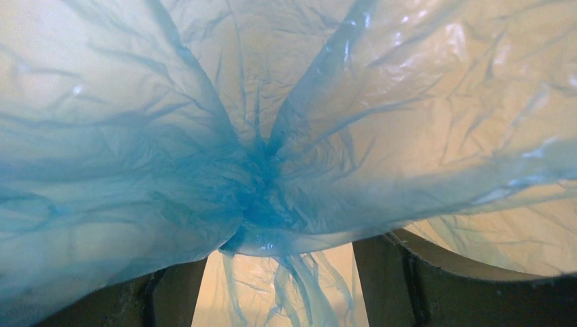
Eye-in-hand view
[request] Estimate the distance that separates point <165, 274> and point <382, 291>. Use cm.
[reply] 7cm.
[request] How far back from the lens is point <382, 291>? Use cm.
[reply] 10cm.
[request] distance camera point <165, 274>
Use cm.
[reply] 9cm.
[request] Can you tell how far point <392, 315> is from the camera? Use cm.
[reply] 9cm.
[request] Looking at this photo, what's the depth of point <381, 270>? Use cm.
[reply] 10cm.
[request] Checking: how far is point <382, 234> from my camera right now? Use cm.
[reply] 10cm.
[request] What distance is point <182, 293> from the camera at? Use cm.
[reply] 11cm.
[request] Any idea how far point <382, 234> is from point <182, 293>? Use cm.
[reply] 7cm.
